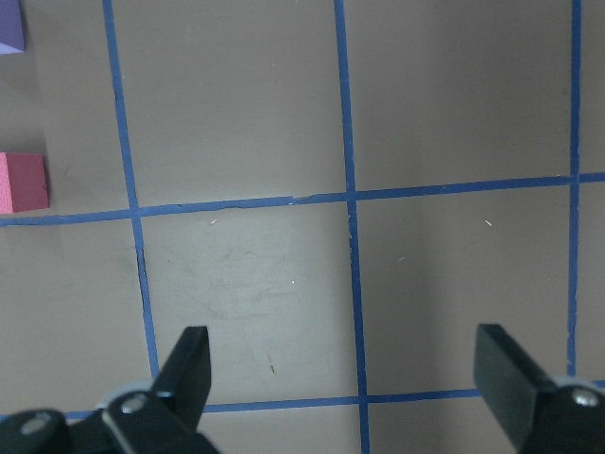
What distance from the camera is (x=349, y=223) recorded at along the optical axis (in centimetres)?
48.7

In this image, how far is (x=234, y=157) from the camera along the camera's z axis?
1.571 ft

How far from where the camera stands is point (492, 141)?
18.52 inches

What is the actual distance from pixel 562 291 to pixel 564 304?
1.5 cm

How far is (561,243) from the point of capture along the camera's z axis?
48.5 cm

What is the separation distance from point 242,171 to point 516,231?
0.307 m

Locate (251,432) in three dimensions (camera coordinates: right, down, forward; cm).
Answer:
(-7.0, 24.6, 52.6)

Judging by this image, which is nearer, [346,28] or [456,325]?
[346,28]

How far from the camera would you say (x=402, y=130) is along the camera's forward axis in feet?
1.545

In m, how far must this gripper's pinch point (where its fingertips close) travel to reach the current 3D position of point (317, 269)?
0.336

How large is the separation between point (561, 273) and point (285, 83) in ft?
1.202

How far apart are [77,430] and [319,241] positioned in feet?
1.308

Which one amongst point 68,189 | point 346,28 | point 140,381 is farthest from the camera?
point 140,381

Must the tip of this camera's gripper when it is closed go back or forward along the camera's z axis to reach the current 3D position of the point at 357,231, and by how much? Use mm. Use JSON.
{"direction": "forward", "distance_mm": 329}

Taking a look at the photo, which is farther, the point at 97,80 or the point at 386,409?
the point at 386,409

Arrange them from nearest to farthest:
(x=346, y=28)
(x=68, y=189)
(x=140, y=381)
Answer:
(x=346, y=28) → (x=68, y=189) → (x=140, y=381)

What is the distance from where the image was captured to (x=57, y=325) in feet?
1.678

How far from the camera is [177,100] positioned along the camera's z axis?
1.547 feet

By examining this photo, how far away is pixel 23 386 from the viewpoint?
1.716 ft

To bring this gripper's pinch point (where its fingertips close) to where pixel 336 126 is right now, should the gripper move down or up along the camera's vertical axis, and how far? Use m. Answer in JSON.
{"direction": "up", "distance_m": 0.145}

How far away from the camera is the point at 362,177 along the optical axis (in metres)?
0.479

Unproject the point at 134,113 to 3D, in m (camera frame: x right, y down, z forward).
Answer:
(-0.189, -0.120, 0.474)

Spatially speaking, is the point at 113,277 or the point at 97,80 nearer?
the point at 97,80

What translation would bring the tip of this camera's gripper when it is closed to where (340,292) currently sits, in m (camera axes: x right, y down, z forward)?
(0.022, 0.037, 0.339)

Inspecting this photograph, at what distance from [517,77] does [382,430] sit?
0.423 metres

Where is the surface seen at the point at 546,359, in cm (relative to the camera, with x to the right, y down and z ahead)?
(27.0, 15.4, 50.5)

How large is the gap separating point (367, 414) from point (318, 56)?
1.336 ft
